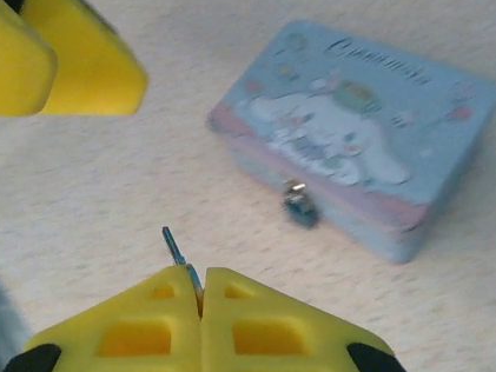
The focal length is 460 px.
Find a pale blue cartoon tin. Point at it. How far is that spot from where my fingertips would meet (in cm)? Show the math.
Where the fingertips would meet: pixel (201, 293), depth ≈ 9.3 cm
Pale blue cartoon tin: pixel (341, 114), depth ≈ 33.5 cm
Ahead = object depth − fingertip depth = 33.5 − 9.3 = 24.2 cm
Right of the fingertips ≈ 10.5 cm
Down from the fingertips ≈ -4.0 cm
Straight-line distance = √(ahead² + right² + down²) = √(24.2² + 10.5² + (-4.0)²) = 26.7 cm
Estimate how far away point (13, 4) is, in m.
0.166
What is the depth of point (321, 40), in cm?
38.0
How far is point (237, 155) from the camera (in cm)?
38.8
